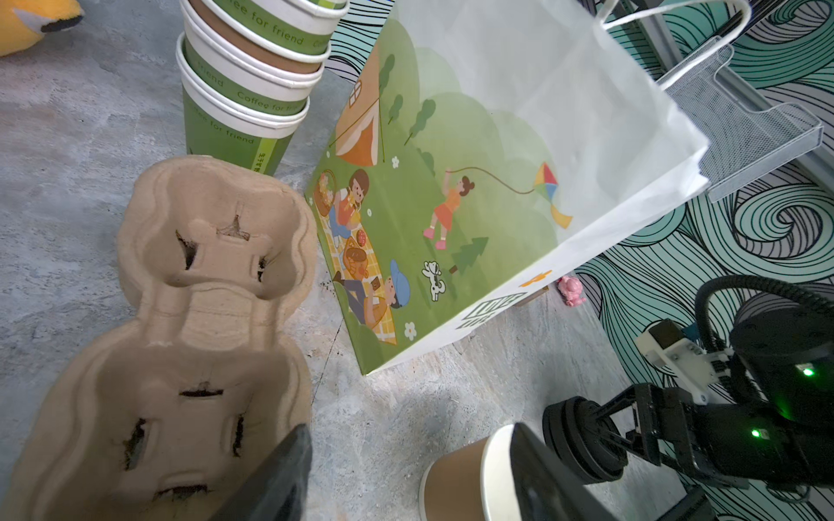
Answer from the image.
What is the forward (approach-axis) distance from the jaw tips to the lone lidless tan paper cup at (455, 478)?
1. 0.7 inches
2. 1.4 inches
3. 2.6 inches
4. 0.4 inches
3
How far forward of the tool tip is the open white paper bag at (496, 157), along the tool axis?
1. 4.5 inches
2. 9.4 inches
1
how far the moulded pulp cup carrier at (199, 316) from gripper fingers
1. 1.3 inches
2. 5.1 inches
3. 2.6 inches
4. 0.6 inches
2
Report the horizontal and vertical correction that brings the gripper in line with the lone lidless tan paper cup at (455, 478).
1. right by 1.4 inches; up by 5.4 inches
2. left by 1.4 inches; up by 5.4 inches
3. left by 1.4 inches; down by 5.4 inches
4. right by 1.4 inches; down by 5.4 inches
4
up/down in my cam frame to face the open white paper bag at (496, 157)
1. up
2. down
1
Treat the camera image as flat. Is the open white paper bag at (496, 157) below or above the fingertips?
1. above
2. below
1
